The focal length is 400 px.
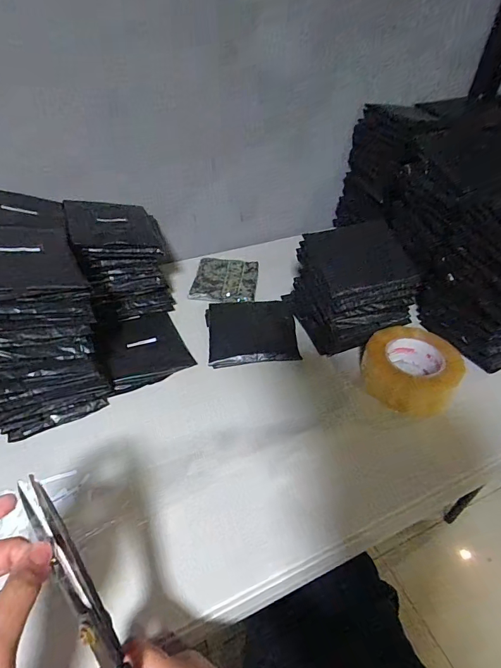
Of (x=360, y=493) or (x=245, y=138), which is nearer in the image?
(x=360, y=493)

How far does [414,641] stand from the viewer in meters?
0.990

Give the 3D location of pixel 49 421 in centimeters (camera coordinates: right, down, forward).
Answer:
(-25.7, 11.2, 50.6)

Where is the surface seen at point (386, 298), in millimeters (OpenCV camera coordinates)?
(203, -52, 590)

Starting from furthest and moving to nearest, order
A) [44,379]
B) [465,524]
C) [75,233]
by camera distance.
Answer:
[465,524] → [75,233] → [44,379]

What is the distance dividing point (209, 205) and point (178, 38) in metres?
0.270

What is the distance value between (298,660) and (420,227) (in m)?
0.649

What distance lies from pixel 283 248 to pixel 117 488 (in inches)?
20.19

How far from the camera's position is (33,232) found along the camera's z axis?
20.97 inches

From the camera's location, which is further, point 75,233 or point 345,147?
point 345,147

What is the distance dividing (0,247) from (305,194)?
616 millimetres

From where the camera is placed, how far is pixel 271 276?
2.580ft

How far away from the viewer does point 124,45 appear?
59.9cm

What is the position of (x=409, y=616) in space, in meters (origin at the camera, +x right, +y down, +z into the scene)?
(0.408, 0.724, 1.017)

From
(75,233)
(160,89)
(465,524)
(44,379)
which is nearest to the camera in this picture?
(44,379)

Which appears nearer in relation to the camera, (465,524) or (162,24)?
(162,24)

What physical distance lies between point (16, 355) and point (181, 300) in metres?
0.301

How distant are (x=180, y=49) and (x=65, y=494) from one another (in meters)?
0.666

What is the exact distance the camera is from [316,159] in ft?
2.756

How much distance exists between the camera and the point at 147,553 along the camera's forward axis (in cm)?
40.8

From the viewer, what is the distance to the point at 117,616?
1.176ft

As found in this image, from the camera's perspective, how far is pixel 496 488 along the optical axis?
1228 mm

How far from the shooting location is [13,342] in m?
0.464
